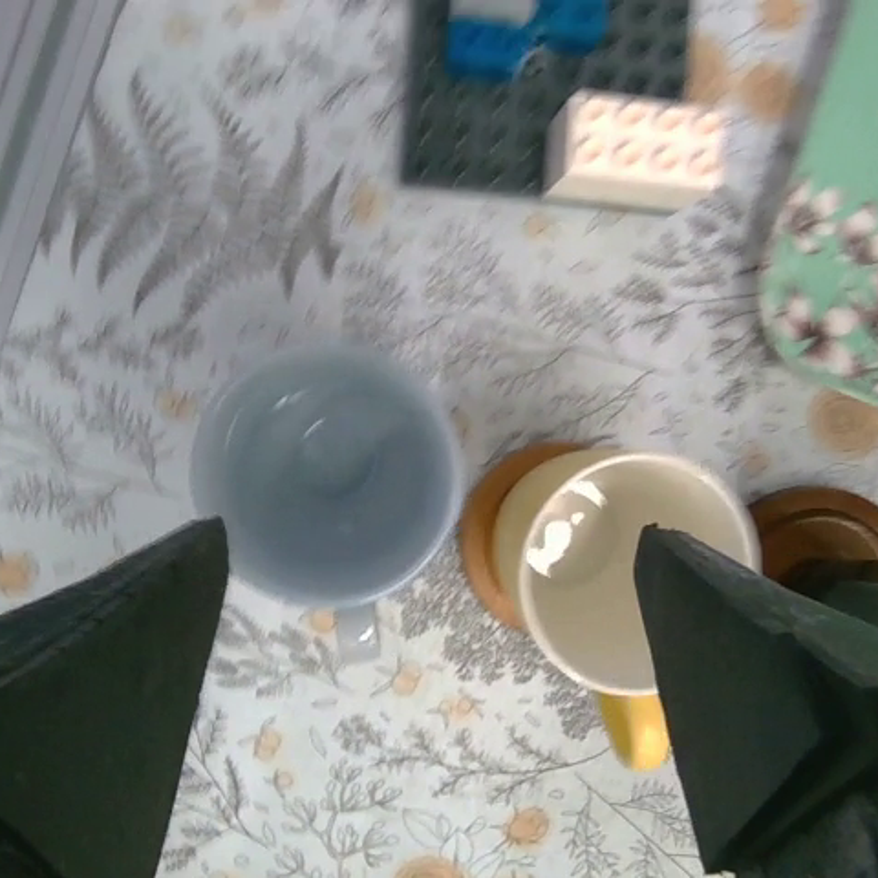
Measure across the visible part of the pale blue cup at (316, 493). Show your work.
Actual size ≈ 8.5 cm
Edges: (249, 584), (407, 373)
Size in pixels = √((407 − 249)² + (584 − 373)²) = 264 px
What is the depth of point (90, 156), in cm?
33.7
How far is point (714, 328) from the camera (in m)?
0.372
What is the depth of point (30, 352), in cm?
33.7
